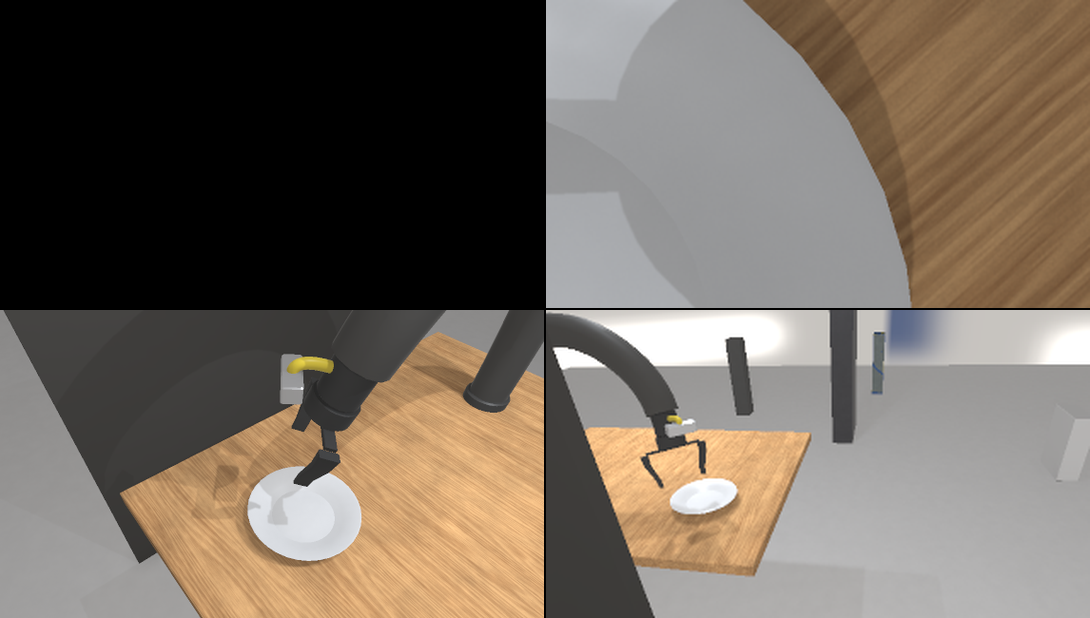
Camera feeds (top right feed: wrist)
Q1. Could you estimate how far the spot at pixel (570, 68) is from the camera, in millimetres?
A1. 202 millimetres

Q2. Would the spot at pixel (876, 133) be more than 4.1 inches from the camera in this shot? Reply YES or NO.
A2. YES

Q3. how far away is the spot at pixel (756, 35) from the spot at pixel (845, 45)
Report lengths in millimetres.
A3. 30 millimetres

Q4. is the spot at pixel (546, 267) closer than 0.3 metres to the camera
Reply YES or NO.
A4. YES

